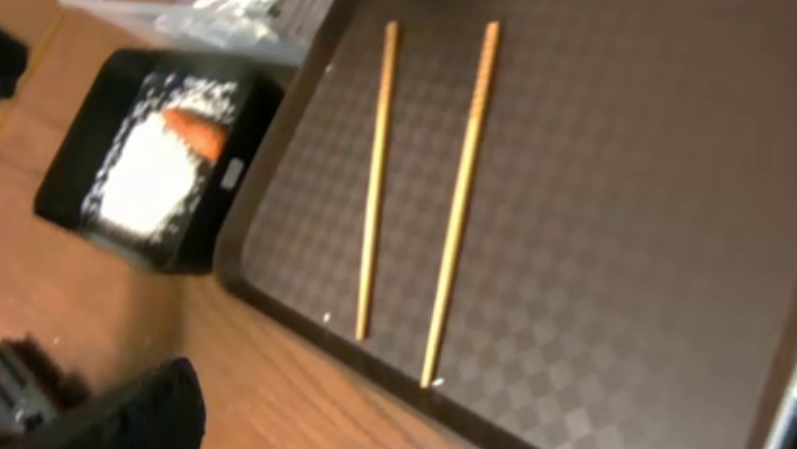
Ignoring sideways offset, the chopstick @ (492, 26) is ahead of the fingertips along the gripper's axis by 14.4 in.
